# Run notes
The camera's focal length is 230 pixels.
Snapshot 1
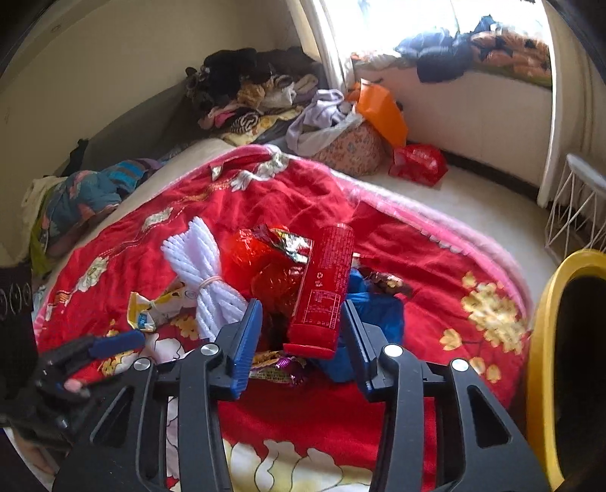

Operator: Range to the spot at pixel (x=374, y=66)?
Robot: Around 116.4 cm
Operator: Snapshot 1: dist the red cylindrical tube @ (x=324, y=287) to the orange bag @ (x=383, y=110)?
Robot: Around 134.6 cm
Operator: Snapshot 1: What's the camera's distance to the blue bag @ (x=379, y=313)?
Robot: Around 14.2 cm
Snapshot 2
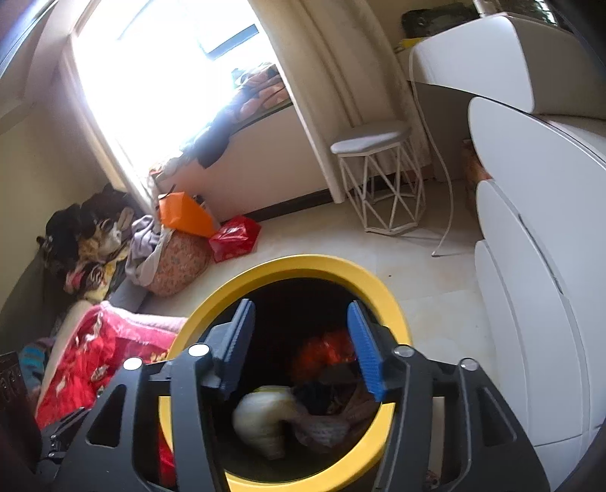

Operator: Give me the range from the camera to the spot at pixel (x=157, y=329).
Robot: Around 34.4 cm
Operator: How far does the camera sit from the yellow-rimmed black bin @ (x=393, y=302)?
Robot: Around 17.7 cm
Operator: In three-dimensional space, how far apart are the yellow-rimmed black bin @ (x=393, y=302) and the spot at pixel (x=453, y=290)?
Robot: Around 65.4 cm
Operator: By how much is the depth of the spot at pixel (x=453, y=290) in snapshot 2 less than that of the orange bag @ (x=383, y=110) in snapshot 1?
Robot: 45.2 cm
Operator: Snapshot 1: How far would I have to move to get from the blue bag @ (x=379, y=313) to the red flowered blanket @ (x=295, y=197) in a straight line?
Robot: Around 20.6 cm
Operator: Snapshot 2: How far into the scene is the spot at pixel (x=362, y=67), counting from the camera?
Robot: Around 78.3 cm
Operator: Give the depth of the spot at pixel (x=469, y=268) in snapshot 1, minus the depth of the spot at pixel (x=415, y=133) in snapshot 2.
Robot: -75.3 cm
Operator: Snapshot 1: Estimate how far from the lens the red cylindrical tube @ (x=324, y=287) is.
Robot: Around 13.9 cm
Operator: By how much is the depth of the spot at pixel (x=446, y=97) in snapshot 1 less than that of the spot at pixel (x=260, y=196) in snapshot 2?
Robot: 59.9 cm
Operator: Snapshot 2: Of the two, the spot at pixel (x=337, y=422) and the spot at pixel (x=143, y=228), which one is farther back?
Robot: The spot at pixel (x=143, y=228)
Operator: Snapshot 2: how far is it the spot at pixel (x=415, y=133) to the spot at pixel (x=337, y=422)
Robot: Around 115.9 cm
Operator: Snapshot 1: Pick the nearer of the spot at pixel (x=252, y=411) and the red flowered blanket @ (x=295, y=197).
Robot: The spot at pixel (x=252, y=411)
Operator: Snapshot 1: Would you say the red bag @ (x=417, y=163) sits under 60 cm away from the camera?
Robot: No
